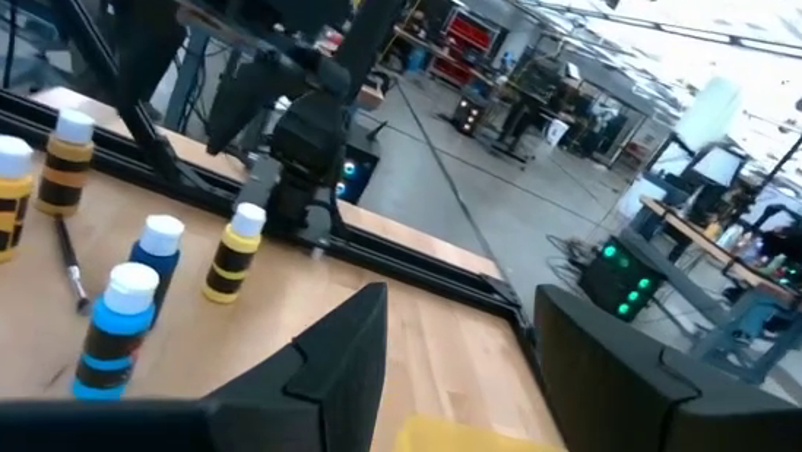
How far does the TCP still need to travel forward to reach the level of the yellow bottle near (3, 180)? Answer in a sentence.
Answer:
Counting only the direction the gripper points, the yellow bottle near (3, 180) is ahead of the jaw tips by 24 cm.
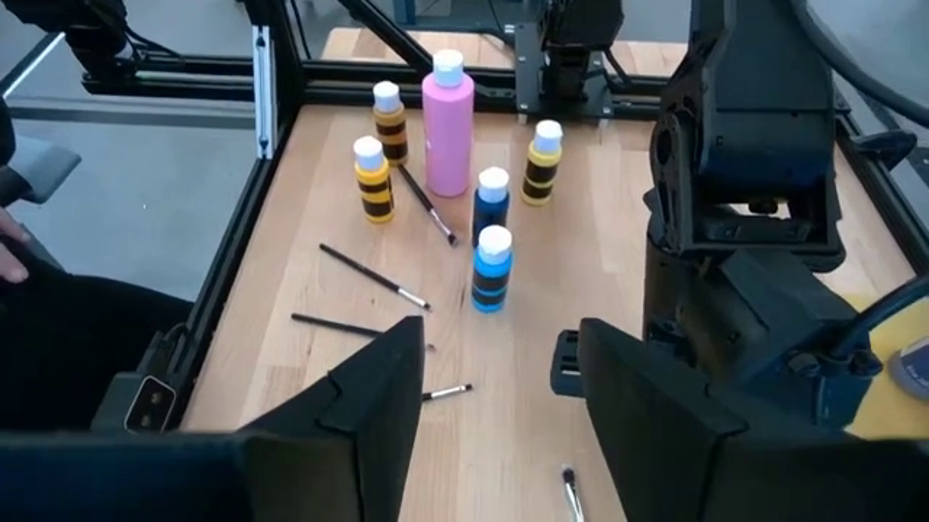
How far does the TCP still need to travel forward to reach the level of the purple bottle near (446, 84)? Answer in a sentence.
Answer:
Counting only the direction the gripper points, the purple bottle near (446, 84) is ahead of the jaw tips by 37 cm.
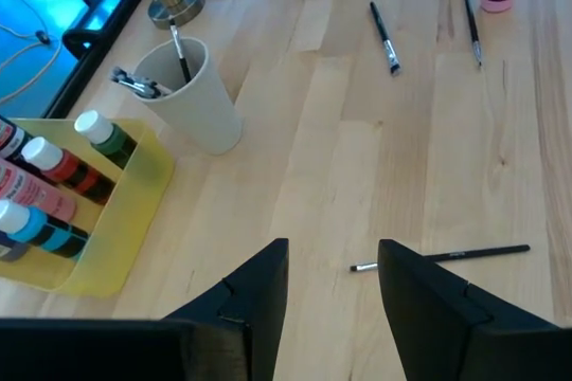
How far does the TCP still need to travel forward to reach the level of the yellow tray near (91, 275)? Answer in a sentence.
Answer:
Counting only the direction the gripper points, the yellow tray is ahead of the jaw tips by 17 cm.
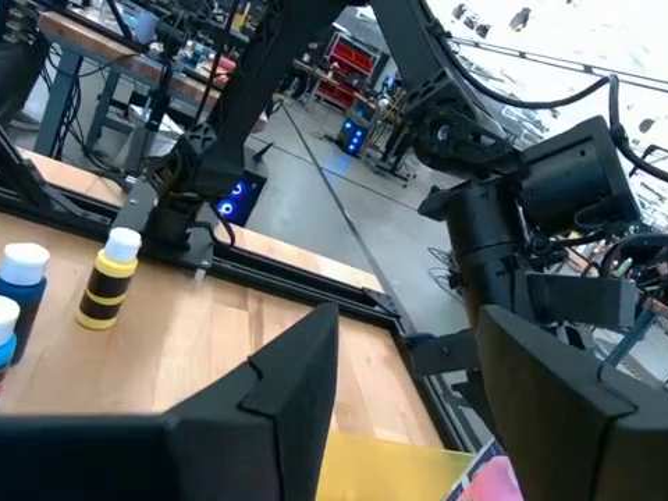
How far does the TCP still need to travel forward to reach the level of the yellow bottle near (117, 256)? Answer in a sentence.
Answer:
Counting only the direction the gripper points, the yellow bottle near (117, 256) is ahead of the jaw tips by 28 cm.
